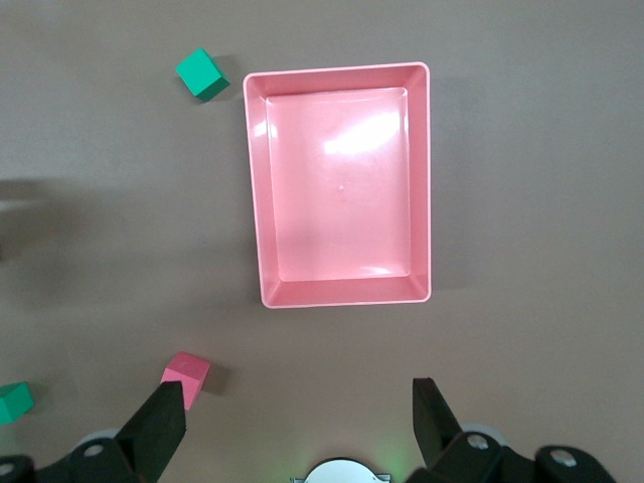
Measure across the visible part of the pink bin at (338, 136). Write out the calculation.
Real size ≈ 32.7 cm
Edge pixels: (335, 69), (348, 304)
Size in the image = √((348 - 335)² + (304 - 69)²) = 235 px
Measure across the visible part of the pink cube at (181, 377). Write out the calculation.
Real size ≈ 6.5 cm
Edge pixels: (165, 369), (200, 387)
Size in the image = √((200 - 165)² + (387 - 369)²) = 39 px
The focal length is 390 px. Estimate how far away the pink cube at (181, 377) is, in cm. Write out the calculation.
Distance = focal length × real size / size in the image = 390 × 6.5 / 39 = 65.0 cm
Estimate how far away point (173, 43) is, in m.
0.594
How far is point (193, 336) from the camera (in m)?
0.687
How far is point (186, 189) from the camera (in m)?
0.637
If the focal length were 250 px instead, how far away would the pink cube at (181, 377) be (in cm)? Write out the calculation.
Distance = focal length × real size / size in the image = 250 × 6.5 / 39 = 41.7 cm
